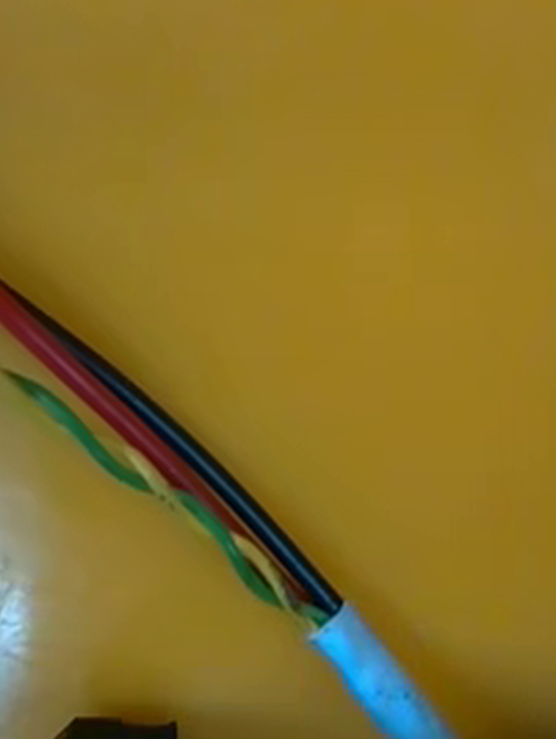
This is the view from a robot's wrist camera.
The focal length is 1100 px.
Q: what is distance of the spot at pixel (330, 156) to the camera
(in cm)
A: approximately 8.1 cm
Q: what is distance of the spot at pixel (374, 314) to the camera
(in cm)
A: approximately 8.6 cm
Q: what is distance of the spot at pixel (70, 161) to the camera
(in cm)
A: approximately 8.4 cm
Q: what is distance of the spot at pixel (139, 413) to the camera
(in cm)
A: approximately 9.2 cm
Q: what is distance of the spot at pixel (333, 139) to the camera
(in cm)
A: approximately 8.0 cm
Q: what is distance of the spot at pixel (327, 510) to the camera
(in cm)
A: approximately 9.5 cm
